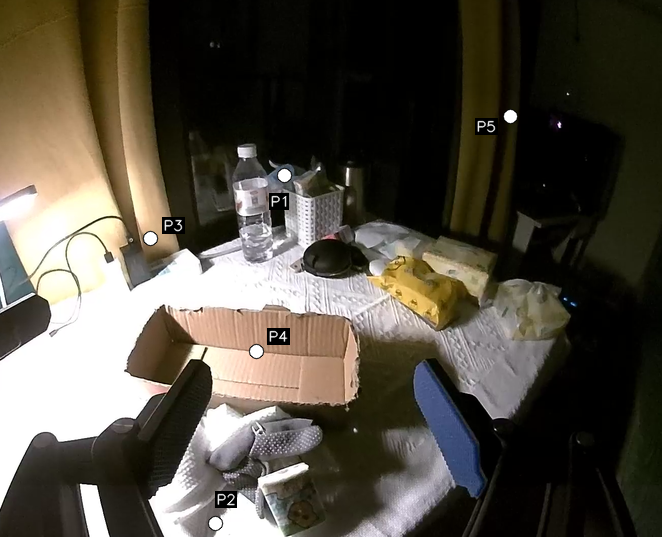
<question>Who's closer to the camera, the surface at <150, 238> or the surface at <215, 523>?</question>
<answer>the surface at <215, 523></answer>
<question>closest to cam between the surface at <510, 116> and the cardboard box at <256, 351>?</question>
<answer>the cardboard box at <256, 351></answer>
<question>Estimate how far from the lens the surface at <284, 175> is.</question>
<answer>61.0 centimeters</answer>
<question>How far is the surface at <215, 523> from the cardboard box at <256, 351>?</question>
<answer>23.7 centimeters</answer>
